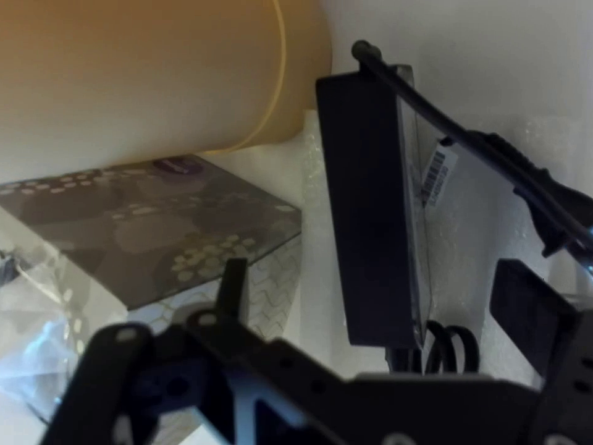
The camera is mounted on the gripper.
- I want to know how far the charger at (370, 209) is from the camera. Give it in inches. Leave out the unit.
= 6.3
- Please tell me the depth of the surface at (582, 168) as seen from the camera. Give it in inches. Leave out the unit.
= 7.2
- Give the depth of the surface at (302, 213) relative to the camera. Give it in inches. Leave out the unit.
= 9.7
